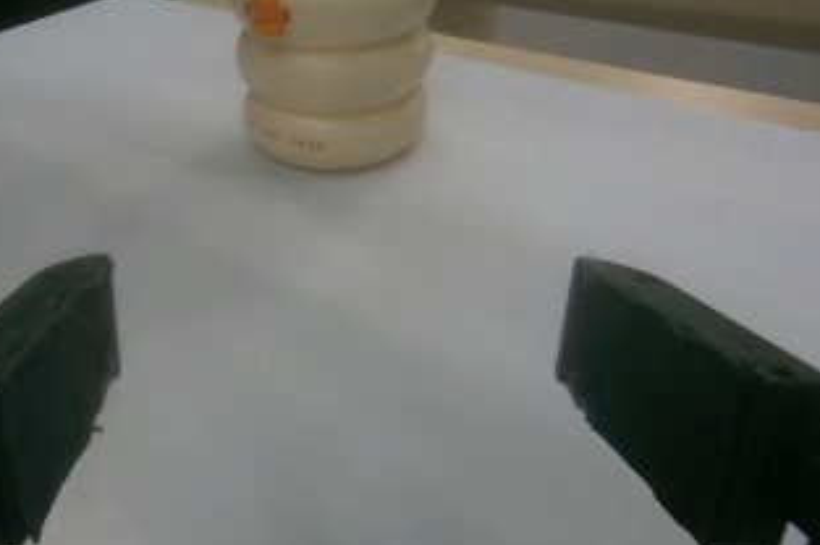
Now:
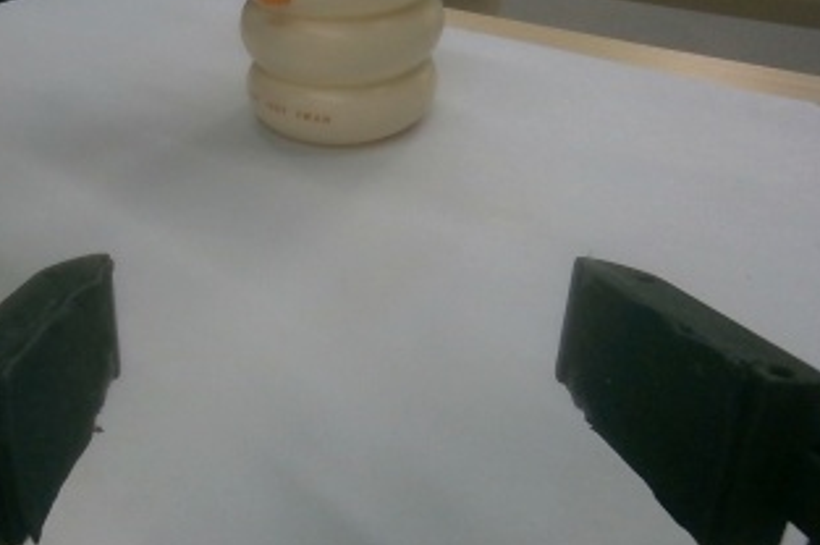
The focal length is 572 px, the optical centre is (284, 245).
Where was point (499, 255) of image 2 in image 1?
[487, 278]
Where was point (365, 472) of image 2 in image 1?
[356, 492]
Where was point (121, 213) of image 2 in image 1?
[120, 237]
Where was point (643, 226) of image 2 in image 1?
[628, 249]
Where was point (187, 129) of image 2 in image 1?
[184, 155]
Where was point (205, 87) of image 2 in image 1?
[203, 114]
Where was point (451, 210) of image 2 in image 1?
[442, 234]
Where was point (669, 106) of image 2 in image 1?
[654, 131]
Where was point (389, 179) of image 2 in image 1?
[381, 203]
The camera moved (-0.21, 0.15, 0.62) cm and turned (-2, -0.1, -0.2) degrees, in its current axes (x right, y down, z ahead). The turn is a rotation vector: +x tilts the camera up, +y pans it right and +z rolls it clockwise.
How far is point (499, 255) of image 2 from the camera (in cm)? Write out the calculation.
Same point in image 1: (487, 278)
Lens distortion: small
Corrected for the turn = (487, 278) rotated by (2, 0.1, 0.2) degrees = (488, 259)
Parallax in x = 488 − 499 = -11 px
Pixels from centre = 488 − 284 = 204 px
Depth = (focal length × move right − pixels from centre × move ahead) / parallax = (572 × (-0.21) − 204 × 0.62) / (-11) = (-120.12 − 126.48) / (-11) = -246.6 / (-11) = 22.4 cm
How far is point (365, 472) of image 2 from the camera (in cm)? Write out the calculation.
Same point in image 1: (356, 492)
Lens distortion: small
Corrected for the turn = (356, 492) rotated by (2, 0.1, 0.2) degrees = (355, 469)
Parallax in x = 355 − 365 = -10 px
Pixels from centre = 355 − 284 = 71 px
Depth = (focal length × move right − pixels from centre × move ahead) / parallax = (572 × (-0.21) − 71 × 0.62) / (-10) = (-120.12 − 44.02) / (-10) = -164.14 / (-10) = 16.4 cm
